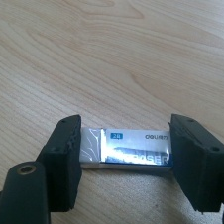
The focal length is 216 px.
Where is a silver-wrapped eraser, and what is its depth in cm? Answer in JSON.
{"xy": [127, 149], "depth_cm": 8.9}
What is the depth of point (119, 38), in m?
0.15
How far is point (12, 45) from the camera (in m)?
0.15
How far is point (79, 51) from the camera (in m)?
0.14
